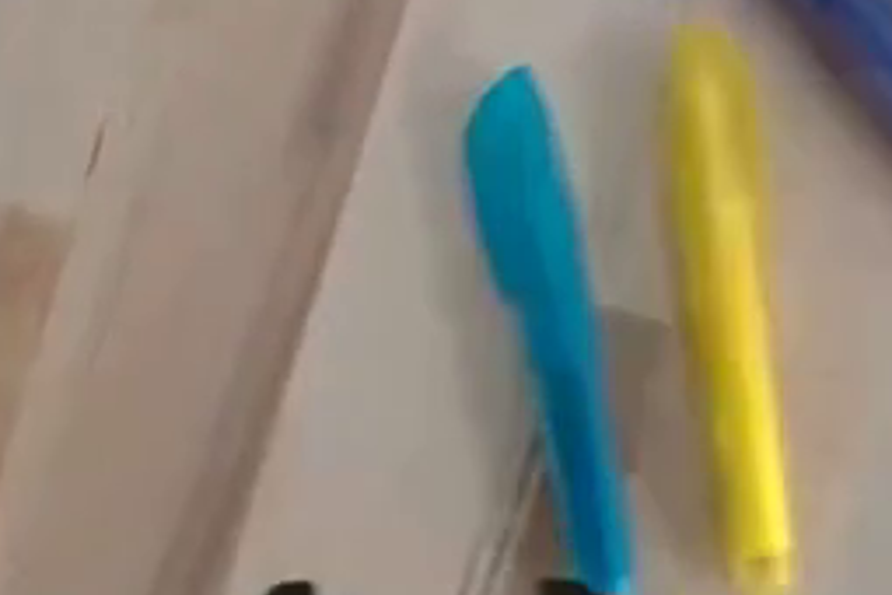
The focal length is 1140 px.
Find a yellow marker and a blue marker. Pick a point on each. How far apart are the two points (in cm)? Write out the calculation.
Yellow marker: pixel (725, 302), depth ≈ 17.6 cm
Blue marker: pixel (540, 330), depth ≈ 18.1 cm
Offset in the image plane ≈ 2.8 cm
Depth offset = 18.1 − 17.6 = 0.5 cm
Total distance = √(offset in the image plane² + depth offset²) = √(2.8² + 0.5²) = 2.8 cm
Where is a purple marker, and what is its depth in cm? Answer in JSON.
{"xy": [855, 15], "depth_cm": 17.3}
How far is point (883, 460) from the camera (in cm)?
18.1
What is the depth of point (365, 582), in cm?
19.4
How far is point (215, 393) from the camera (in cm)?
19.7
